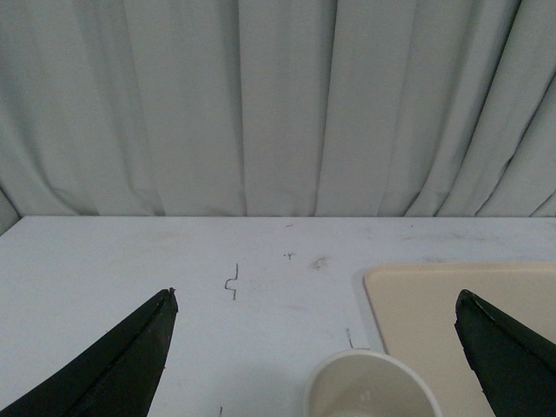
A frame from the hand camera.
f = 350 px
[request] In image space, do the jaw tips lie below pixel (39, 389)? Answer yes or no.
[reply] No.
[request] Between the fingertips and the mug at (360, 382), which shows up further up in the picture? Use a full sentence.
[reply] In the picture, the fingertips appear further up.
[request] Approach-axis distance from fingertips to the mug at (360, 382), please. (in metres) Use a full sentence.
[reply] Measured along the approach axis, the fingertips are short of the mug at (360, 382) by 0.104 m.
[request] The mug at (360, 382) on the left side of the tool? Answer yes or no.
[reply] no
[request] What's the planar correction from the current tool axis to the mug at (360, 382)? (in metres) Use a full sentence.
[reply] Aligning the claw with the mug at (360, 382) in the tool frame takes 0.061 m to the right and 0.202 m down.
